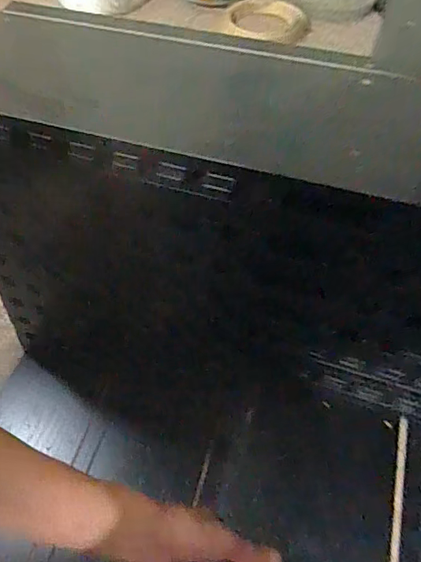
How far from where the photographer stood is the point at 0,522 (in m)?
0.289

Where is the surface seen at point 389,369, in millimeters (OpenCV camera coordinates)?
(165, 92, 465)

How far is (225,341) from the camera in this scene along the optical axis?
52.3cm

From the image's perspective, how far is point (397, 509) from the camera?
0.456m

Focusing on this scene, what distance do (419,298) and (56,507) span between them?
32.7 centimetres

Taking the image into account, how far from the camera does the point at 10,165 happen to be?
0.387 meters

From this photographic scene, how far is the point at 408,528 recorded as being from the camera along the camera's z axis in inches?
17.51

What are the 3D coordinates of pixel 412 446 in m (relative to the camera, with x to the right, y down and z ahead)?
(0.200, 0.177, 0.490)

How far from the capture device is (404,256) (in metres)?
0.361

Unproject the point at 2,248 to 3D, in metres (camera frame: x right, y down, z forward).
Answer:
(-0.239, -0.034, 0.475)

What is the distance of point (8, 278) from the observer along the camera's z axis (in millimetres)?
529

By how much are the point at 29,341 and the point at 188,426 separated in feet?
0.884

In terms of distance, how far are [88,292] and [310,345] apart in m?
0.253

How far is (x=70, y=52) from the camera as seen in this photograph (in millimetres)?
490

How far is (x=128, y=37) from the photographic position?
45.6 cm

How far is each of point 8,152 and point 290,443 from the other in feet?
1.655

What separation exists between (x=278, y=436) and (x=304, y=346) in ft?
0.691
